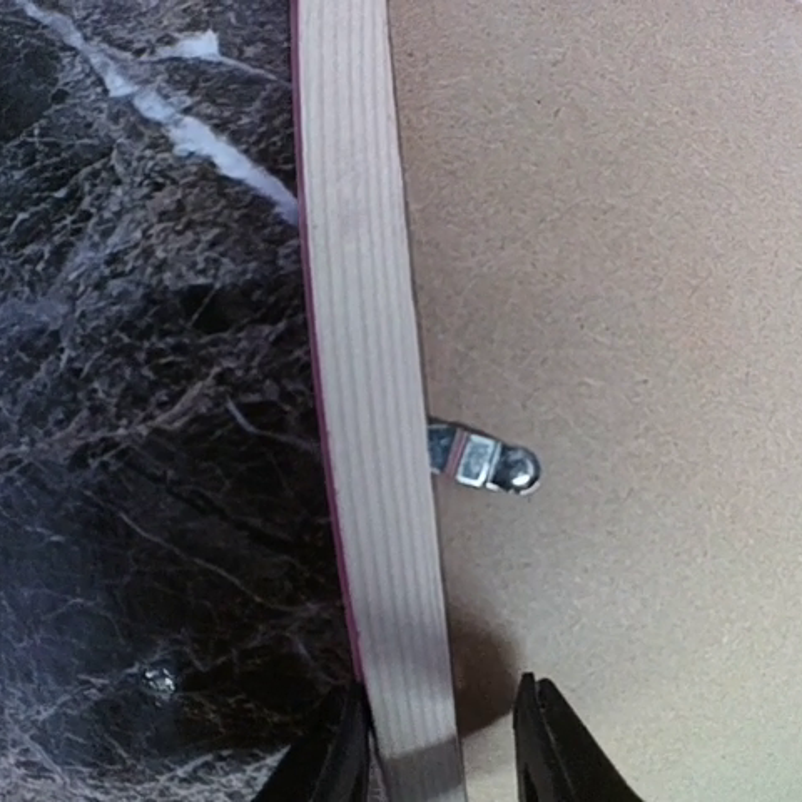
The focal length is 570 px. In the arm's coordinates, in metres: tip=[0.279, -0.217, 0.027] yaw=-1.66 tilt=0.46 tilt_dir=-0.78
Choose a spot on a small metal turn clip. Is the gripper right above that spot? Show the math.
Small metal turn clip: pixel (465, 455)
Spot straight below the gripper: (441, 703)
Gap right in the image ≈ 0.008 m
Gap up in the image ≈ 0.044 m
Image right, in the arm's axes = (cos(yaw), sin(yaw)) = (cos(-1.66), sin(-1.66)) = (-0.089, -0.996)
Image up, in the arm's axes = (-sin(yaw), cos(yaw)) = (0.996, -0.089)
Move = gap right × image right + gap up × image up = 0.008 × (-0.089, -0.996) + 0.044 × (0.996, -0.089) = (0.043, -0.012) m
Target = tip + move = (0.279, -0.217) + (0.043, -0.012) = (0.322, -0.229) m
Distance to move = √(0.043² + (-0.012)²) = 0.045 m
Lined up (within 0.02 m)? 0.045 ≥ 0.02, so no
